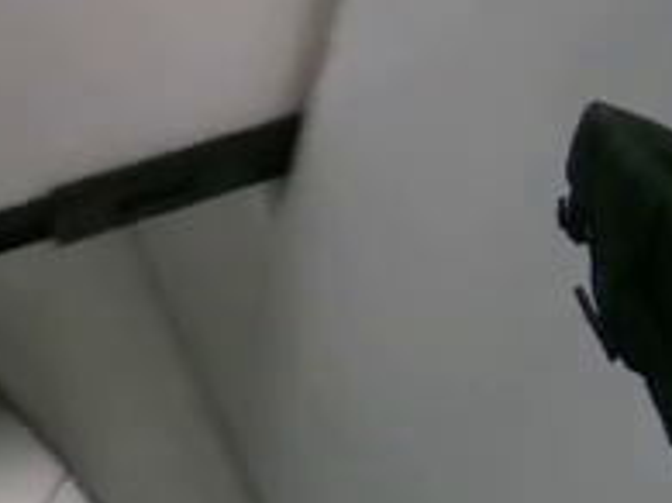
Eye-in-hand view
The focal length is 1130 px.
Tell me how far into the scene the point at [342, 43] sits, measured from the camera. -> About 0.378 meters
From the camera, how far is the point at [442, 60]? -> About 0.326 meters
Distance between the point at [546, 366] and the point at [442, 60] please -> About 0.089 meters
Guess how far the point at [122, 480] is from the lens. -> About 0.704 meters
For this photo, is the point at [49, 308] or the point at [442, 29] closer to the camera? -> The point at [442, 29]
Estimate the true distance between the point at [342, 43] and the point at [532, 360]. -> About 0.118 meters
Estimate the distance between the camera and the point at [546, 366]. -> About 0.332 meters
